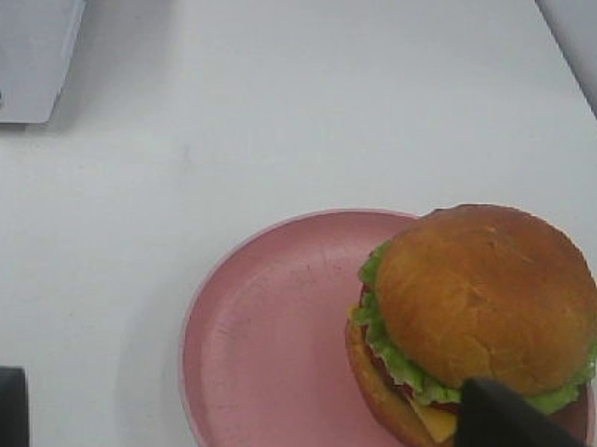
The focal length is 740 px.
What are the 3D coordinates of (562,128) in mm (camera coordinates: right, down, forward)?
(189, -69, 551)

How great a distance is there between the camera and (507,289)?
0.969ft

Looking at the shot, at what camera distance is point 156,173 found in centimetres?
49.9

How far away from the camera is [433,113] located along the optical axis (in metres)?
0.56

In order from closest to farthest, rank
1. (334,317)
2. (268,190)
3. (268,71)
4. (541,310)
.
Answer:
(541,310) → (334,317) → (268,190) → (268,71)

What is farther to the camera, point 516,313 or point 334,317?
point 334,317

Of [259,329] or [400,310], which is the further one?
[259,329]

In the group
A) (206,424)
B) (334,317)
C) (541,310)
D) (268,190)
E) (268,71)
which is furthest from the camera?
(268,71)

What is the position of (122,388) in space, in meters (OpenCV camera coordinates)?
(-0.093, 0.087, 0.385)

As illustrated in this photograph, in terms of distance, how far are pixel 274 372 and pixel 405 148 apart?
8.35 inches

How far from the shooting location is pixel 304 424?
36.8 cm

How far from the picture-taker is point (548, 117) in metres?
0.56

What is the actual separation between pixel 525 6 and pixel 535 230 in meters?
0.41

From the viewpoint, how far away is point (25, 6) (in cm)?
44.7

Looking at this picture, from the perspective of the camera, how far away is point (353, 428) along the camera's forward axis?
36.8cm

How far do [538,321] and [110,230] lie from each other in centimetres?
27.3

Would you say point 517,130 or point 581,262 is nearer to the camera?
point 581,262

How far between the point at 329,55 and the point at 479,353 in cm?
36.2

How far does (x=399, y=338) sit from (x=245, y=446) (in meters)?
0.10

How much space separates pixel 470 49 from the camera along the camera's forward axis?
615 millimetres

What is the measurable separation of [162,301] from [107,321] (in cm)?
3.3

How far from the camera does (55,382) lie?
386mm

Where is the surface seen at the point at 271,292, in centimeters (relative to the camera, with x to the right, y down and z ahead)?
(-1.5, 3.9, 42.0)
